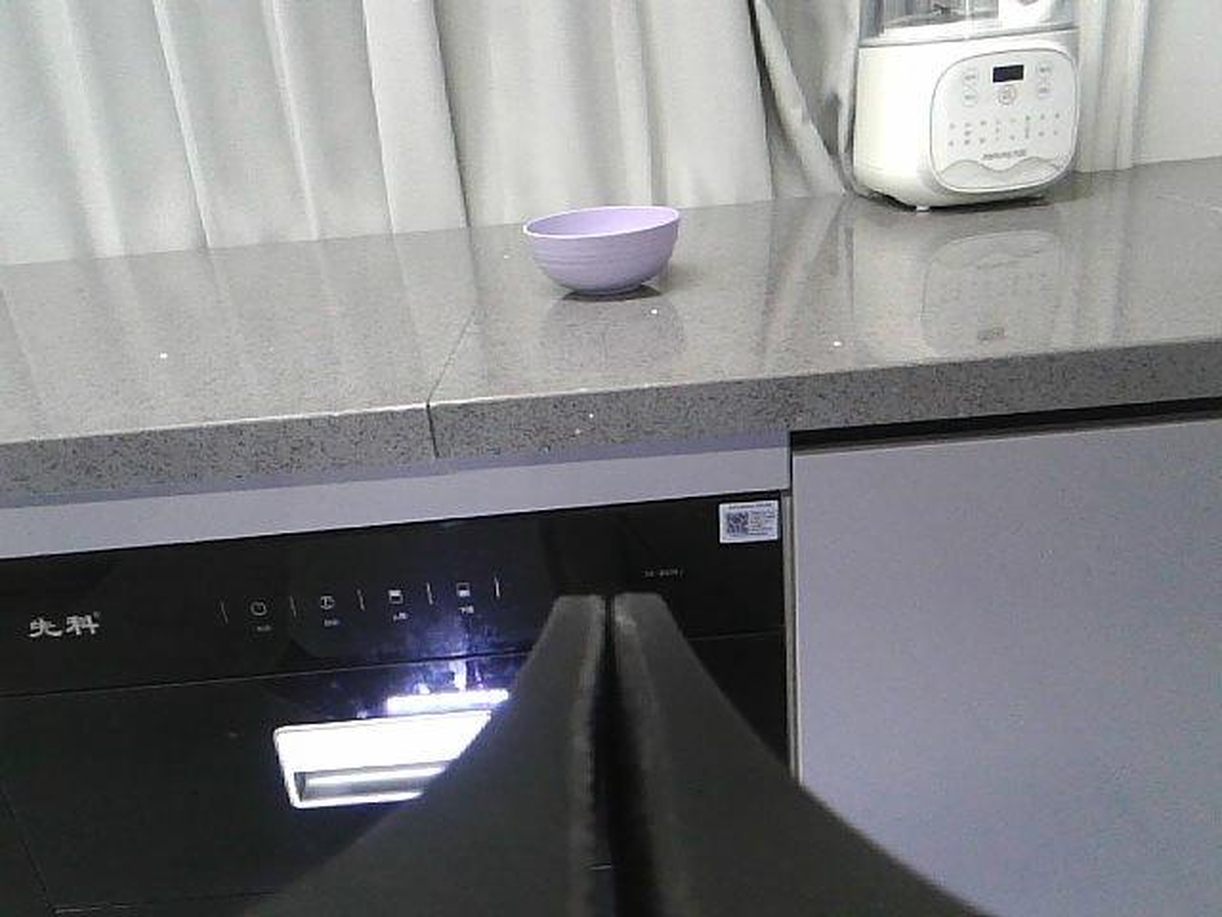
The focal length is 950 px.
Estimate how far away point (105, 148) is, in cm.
114.9
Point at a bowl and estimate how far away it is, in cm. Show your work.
Location: (596, 249)
Opposite edges: (531, 250), (673, 250)
Span in the image = 673 − 531 = 142 px
Physical span ≈ 11.5 cm
Depth = focal length × physical span / span in the image = 950 × 11.5 / 142 = 76.9 cm
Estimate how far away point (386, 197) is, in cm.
118.0
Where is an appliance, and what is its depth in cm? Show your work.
Location: (965, 119)
Opposite edges: (856, 104), (1077, 104)
Span in the image = 1077 − 856 = 221 px
Physical span ≈ 22.3 cm
Depth = focal length × physical span / span in the image = 950 × 22.3 / 221 = 95.9 cm
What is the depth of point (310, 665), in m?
0.681
